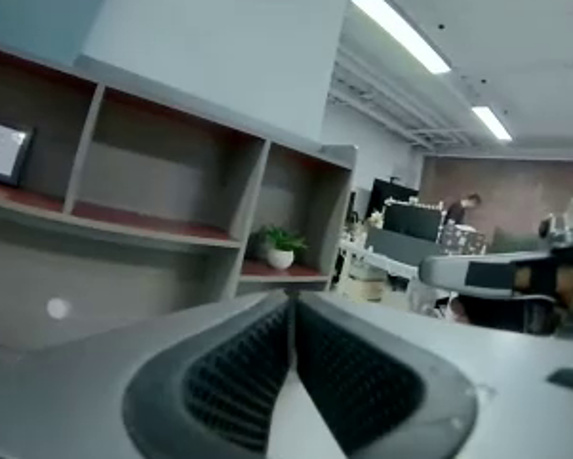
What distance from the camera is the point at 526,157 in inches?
141.13

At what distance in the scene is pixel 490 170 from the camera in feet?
13.402

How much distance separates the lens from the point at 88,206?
46.6 cm

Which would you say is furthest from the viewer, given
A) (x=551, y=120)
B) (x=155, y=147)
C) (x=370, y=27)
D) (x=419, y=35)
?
(x=551, y=120)

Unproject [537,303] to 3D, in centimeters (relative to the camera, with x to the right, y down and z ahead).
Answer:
(19.3, 7.0, 18.8)

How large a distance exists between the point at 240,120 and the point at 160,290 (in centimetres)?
43.1

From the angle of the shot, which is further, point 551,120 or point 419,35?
point 551,120

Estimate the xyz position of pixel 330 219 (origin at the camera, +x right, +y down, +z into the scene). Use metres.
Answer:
(0.110, -0.022, 0.728)

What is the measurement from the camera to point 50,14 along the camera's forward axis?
30.1cm

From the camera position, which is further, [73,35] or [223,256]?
[223,256]

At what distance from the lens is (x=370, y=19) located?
6.526 ft

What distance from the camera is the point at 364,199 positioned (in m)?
4.048

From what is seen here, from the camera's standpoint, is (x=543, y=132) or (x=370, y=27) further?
(x=543, y=132)

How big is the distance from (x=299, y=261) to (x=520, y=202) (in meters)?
4.664

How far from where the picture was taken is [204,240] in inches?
20.38

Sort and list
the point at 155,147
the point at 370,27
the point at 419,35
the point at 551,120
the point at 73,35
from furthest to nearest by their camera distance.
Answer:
the point at 551,120
the point at 370,27
the point at 419,35
the point at 155,147
the point at 73,35

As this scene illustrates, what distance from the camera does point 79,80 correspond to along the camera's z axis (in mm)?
350

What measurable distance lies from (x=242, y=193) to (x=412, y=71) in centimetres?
306.2

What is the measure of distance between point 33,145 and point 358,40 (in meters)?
2.855

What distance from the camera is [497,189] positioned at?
4.013 meters

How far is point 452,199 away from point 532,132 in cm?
168.6

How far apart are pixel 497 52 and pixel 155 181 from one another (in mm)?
3037

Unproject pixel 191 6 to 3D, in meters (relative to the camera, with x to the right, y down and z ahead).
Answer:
(-0.220, -0.483, 0.492)
